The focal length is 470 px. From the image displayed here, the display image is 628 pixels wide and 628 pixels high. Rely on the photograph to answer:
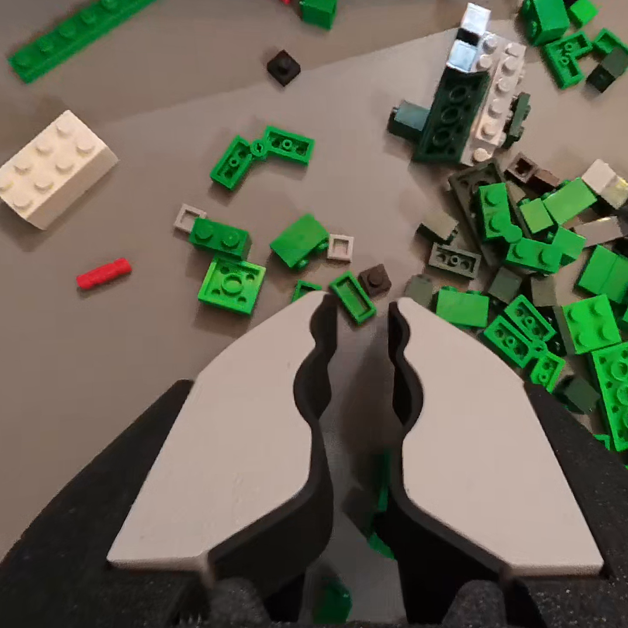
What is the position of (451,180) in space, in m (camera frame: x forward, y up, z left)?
(0.149, 0.042, -0.045)

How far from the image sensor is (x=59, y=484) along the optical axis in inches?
5.70

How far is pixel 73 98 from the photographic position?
0.163m

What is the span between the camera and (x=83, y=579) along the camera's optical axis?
0.204ft

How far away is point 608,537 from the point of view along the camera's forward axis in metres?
0.060

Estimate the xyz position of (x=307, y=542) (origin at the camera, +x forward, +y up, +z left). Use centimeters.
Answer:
(7.1, -3.5, 0.0)

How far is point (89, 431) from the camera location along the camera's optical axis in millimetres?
147

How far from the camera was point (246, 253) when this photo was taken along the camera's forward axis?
0.150 meters

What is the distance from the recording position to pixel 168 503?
7.1 cm

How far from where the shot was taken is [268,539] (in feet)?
0.216

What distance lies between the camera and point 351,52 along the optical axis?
164mm

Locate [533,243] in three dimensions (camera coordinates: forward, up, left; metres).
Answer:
(0.139, 0.021, -0.068)
